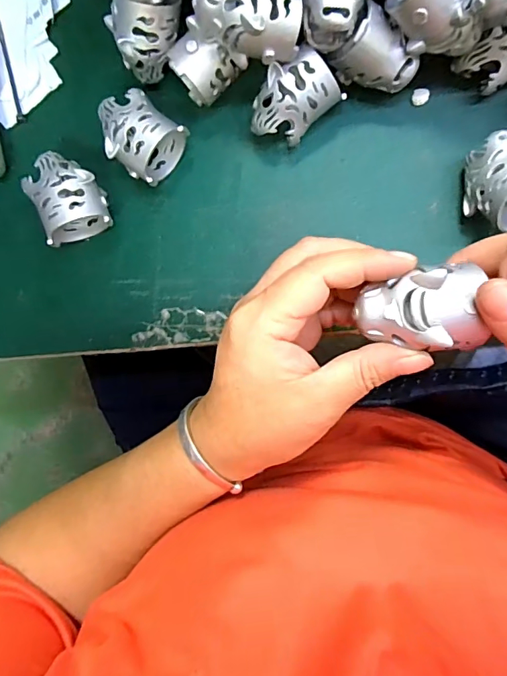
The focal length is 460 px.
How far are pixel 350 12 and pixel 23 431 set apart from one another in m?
1.126

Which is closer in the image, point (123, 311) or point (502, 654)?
point (502, 654)

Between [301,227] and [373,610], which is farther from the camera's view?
[301,227]

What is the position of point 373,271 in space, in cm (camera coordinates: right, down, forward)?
(5.1, -2.9, 19.2)

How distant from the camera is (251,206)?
29.4 cm

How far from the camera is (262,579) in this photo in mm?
194

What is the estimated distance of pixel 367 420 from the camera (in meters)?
0.369

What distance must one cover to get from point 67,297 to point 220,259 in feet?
0.351

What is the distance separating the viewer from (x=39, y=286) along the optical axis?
12.29 inches

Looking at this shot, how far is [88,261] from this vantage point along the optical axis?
0.305 m

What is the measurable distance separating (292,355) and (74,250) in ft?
0.608

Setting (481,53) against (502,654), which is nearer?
(502,654)

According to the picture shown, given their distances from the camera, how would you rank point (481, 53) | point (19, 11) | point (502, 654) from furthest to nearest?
point (19, 11) → point (481, 53) → point (502, 654)

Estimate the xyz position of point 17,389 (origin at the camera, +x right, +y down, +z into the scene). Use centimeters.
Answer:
(-54.1, 11.5, 107.1)

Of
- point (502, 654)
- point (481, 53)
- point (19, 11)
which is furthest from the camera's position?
point (19, 11)

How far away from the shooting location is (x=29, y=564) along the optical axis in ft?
0.823

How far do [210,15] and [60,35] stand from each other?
14.2cm

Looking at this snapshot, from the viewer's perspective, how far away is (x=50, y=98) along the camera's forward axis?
0.307 meters

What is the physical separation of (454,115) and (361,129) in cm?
5.8

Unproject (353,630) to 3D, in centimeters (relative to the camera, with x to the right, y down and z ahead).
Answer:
(3.8, 11.0, 18.2)

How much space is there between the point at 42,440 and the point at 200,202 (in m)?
0.968

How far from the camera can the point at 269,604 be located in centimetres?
18.5

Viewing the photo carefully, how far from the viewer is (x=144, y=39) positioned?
0.848 ft
